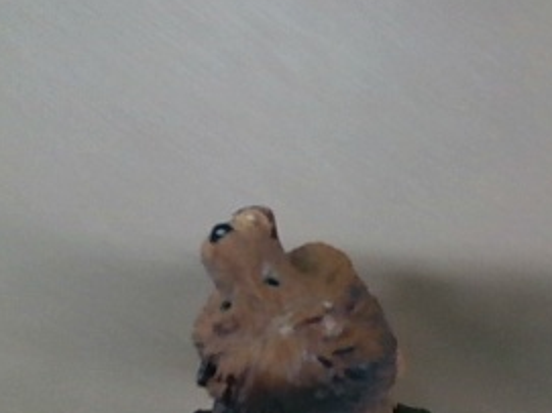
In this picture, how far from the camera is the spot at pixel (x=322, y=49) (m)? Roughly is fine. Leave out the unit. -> 0.22
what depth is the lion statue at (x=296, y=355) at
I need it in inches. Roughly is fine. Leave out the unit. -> 5
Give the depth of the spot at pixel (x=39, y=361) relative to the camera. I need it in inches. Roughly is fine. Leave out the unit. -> 9
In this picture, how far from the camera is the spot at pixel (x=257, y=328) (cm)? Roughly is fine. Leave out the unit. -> 12
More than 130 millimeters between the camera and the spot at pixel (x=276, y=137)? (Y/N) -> Y.
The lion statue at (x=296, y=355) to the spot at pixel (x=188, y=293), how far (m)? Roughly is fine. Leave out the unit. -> 0.11
